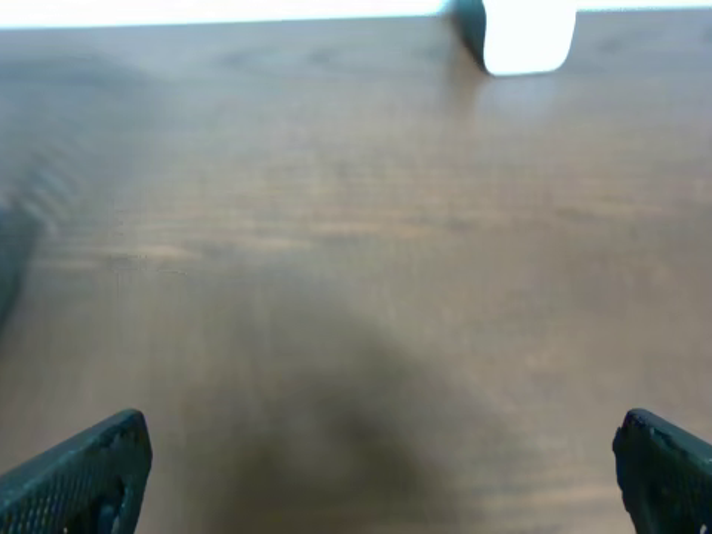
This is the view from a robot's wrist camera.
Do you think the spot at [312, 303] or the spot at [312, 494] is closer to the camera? the spot at [312, 494]
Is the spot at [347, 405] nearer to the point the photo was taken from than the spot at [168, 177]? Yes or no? yes
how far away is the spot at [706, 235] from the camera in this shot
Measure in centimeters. 32.1 cm
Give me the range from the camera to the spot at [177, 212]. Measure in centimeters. 33.9 cm
